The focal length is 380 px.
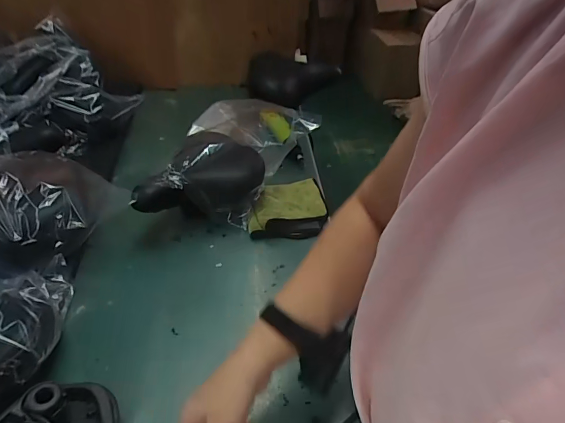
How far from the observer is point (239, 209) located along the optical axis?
708 mm

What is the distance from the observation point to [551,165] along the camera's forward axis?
0.169m

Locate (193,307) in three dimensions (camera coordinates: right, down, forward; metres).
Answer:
(-0.139, 0.150, 0.585)

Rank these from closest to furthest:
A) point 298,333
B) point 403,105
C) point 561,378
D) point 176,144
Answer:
point 561,378
point 298,333
point 176,144
point 403,105

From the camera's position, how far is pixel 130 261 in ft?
2.123

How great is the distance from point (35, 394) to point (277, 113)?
66.7 cm

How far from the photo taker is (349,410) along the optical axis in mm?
468

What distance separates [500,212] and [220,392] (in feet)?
1.000

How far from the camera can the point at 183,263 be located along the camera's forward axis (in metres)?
0.643

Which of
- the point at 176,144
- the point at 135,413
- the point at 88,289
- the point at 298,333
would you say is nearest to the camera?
the point at 298,333

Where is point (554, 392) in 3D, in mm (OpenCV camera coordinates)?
(111, 74, 152)

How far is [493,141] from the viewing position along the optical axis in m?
0.180

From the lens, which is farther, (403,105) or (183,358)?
(403,105)

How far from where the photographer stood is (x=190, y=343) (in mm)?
542

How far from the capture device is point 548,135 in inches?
6.65

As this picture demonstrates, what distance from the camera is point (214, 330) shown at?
1.830 feet

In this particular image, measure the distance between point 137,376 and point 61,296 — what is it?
178 millimetres

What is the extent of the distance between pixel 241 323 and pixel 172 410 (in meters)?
0.145

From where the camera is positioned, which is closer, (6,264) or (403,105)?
(6,264)

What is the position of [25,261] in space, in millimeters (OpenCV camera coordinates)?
(-371, 72, 545)

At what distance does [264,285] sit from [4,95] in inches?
24.11

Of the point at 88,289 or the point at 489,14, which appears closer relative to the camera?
the point at 489,14

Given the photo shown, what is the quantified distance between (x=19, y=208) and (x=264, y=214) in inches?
14.79
